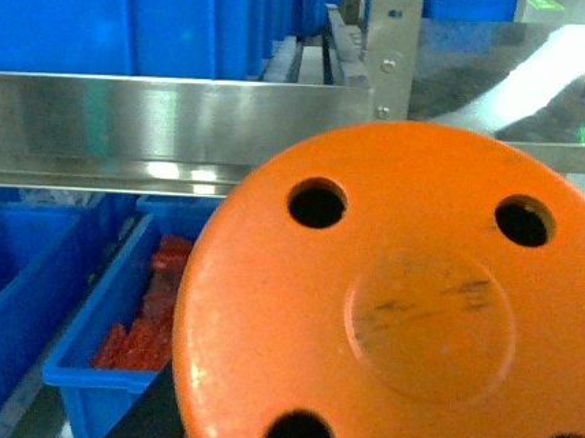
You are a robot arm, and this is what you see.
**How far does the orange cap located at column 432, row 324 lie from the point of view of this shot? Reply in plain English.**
The orange cap located at column 432, row 324 is at a depth of 71 mm.

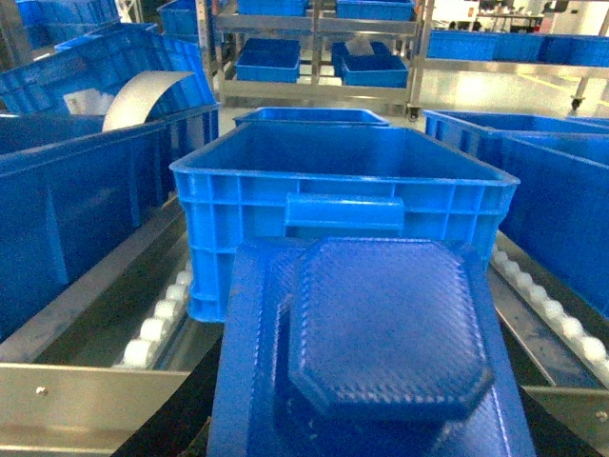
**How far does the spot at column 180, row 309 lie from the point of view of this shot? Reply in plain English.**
The spot at column 180, row 309 is at a depth of 442 mm.

